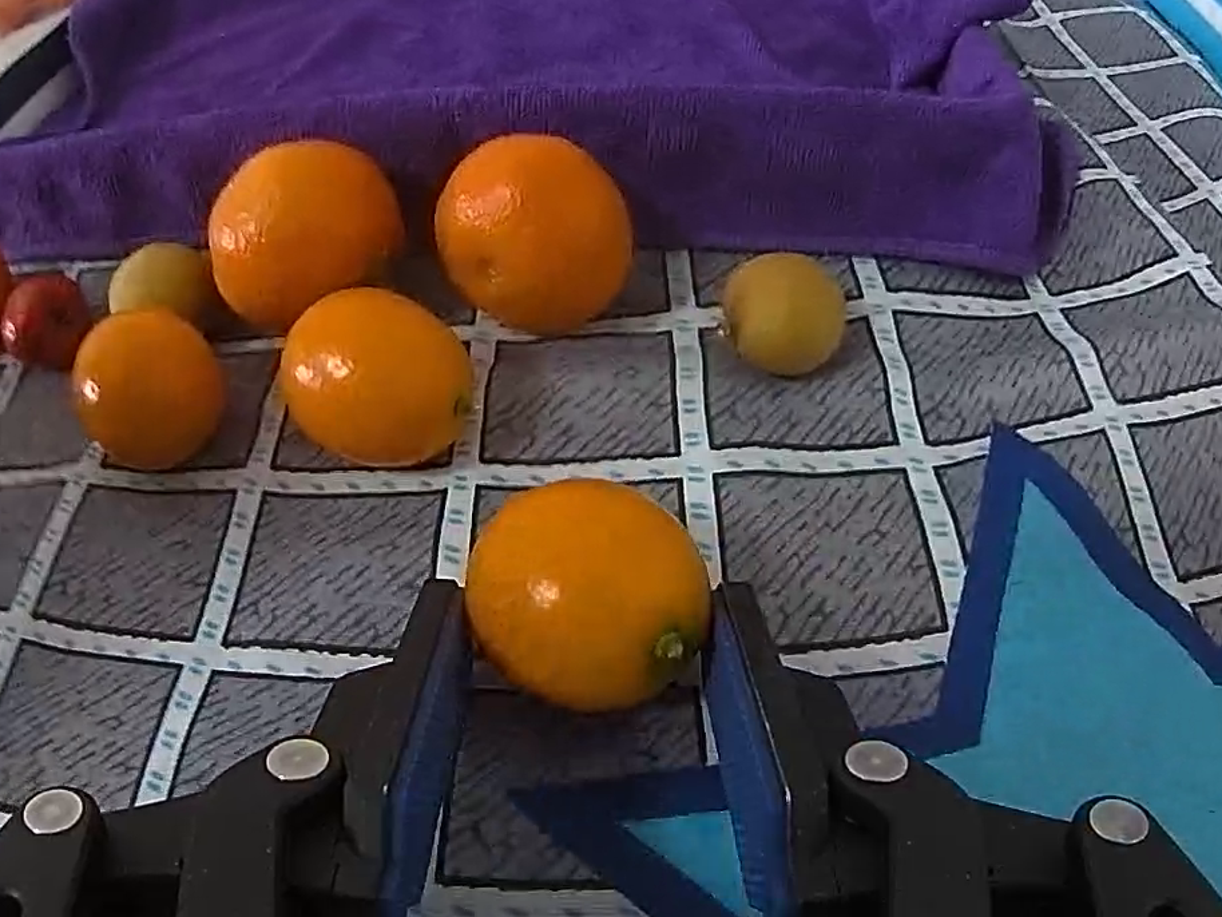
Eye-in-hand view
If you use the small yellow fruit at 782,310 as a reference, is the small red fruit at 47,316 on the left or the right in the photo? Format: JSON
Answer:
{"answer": "left"}
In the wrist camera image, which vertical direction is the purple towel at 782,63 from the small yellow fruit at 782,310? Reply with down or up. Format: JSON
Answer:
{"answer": "up"}
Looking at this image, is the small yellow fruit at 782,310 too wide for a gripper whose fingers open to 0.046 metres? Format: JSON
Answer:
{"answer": false}
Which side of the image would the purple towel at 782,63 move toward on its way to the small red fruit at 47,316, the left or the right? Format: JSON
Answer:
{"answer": "left"}
